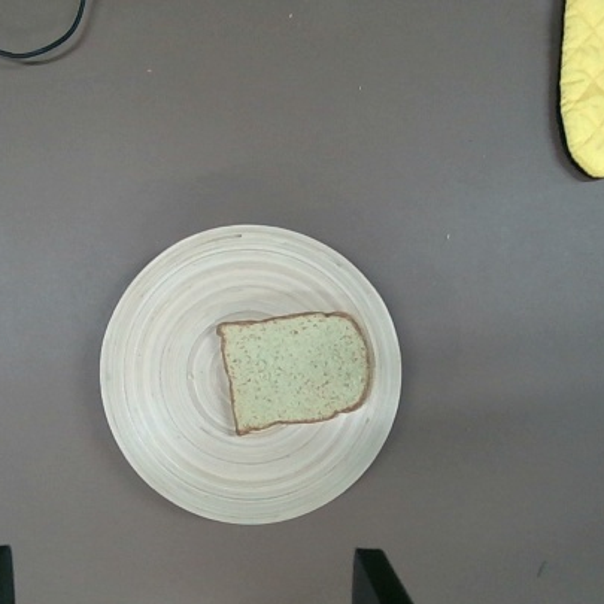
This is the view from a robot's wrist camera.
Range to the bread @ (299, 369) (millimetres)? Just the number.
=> 585
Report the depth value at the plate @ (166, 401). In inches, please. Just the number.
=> 23.9
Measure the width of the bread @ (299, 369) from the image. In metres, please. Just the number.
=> 0.143
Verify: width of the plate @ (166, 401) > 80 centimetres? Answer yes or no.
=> No.
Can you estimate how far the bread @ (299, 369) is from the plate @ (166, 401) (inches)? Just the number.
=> 5.6
